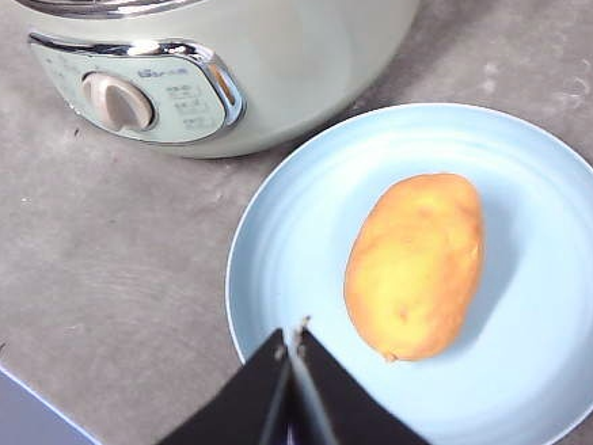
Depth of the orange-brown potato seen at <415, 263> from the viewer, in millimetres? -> Approx. 269 mm.
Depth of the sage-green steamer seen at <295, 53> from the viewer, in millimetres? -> Approx. 314 mm.
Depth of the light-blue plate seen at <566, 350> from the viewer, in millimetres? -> Approx. 289 mm.
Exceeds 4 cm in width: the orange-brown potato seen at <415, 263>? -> Yes.
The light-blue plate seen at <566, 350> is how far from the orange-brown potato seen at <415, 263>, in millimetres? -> Approx. 88 mm.
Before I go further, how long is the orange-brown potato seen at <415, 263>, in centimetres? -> Approx. 8.8 cm.
